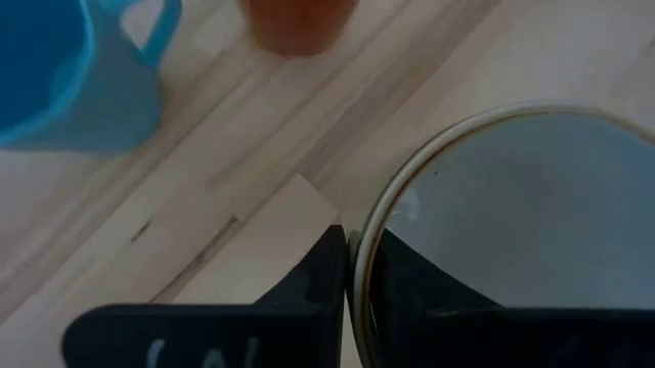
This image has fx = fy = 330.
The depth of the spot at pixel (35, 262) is 8.4 in.
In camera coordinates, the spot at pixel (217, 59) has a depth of 9.1 in.
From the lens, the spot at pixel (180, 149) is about 8.9 in away.
